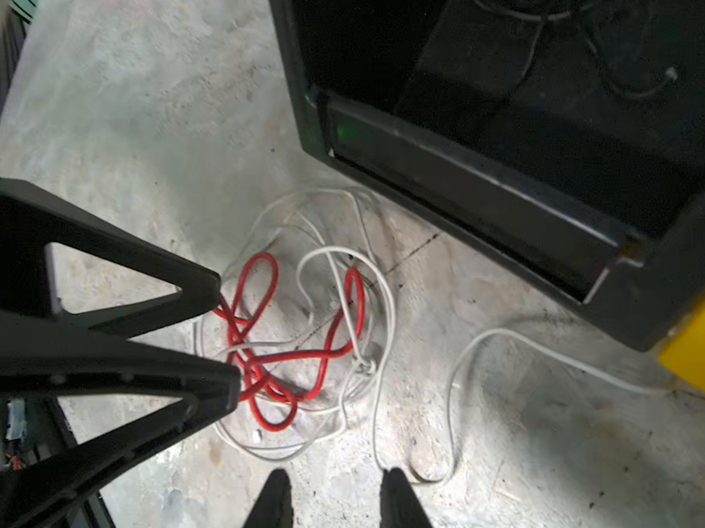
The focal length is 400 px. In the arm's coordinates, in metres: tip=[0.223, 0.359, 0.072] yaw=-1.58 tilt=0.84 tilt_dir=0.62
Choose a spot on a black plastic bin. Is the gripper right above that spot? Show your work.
Black plastic bin: pixel (437, 137)
Where the gripper would land: (425, 434)
Gap right in the image ~ 0.025 m
Gap up in the image ~ 0.082 m
Image right, in the arm's axes = (cos(yaw), sin(yaw)) = (cos(-1.58), sin(-1.58)) = (-0.009, -1.000)
Image up, in the arm's axes = (-sin(yaw), cos(yaw)) = (1.000, -0.009)
Move = gap right * image right + gap up * image up = 0.025 * (-0.009, -1.000) + 0.082 * (1.000, -0.009) = (0.082, -0.026) m
Target = tip + move = (0.223, 0.359) + (0.082, -0.026) = (0.305, 0.333) m
Distance to move = sqrt(0.082**2 + (-0.026)**2) = 0.086 m
Lined up (within 0.02 m)? 0.086 >= 0.02, so no
